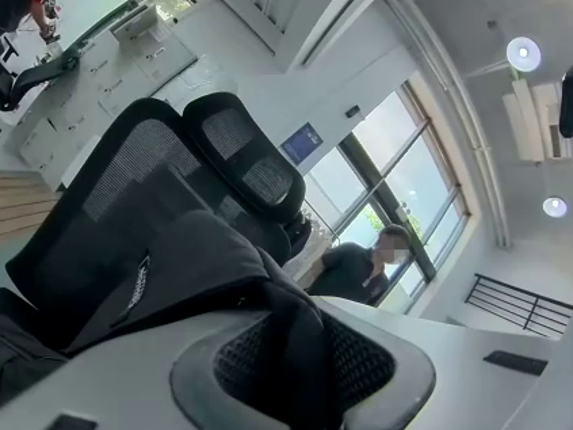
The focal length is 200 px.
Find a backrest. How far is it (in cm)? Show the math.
Pixel: (218, 121)
Opposite edges: (198, 99), (294, 215)
Apparent span = sqrt((294 - 198)^2 + (215 - 99)^2) = 151 px
Physical span: about 35.7 cm
Depth = focal length * physical span / apparent span = 200 * 35.7 / 151 = 47.3 cm
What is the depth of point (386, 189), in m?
3.106
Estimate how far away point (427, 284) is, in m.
3.602
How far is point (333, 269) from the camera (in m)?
1.284
